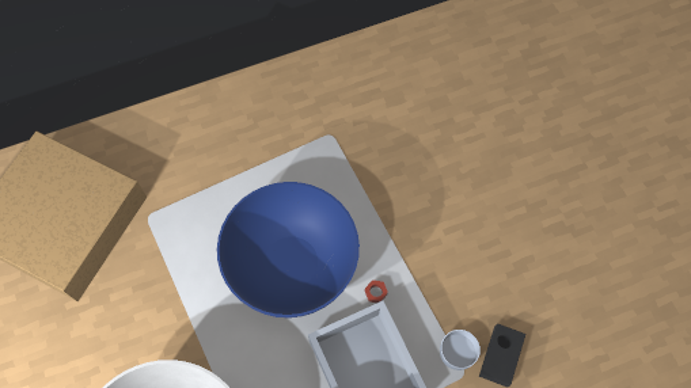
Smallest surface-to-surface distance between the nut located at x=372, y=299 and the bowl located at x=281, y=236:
3.3 centimeters
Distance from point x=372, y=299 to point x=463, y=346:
12.7 centimeters
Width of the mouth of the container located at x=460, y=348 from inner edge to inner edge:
4.5 centimeters
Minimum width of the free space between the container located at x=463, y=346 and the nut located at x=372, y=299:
8.9 centimeters
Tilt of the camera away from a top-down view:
23°
